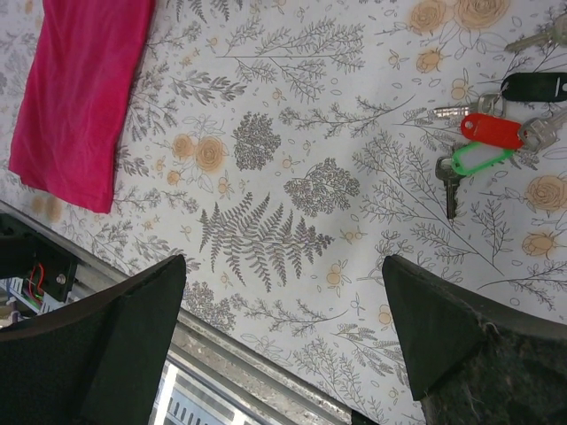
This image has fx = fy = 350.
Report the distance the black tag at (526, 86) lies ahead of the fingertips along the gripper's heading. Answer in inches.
6 in
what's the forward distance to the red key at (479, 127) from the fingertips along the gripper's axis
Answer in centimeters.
15 cm
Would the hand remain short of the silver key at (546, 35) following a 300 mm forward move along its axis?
no
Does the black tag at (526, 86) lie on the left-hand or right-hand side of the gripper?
right
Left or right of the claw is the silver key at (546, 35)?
right
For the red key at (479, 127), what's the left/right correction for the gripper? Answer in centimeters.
15 cm to the right
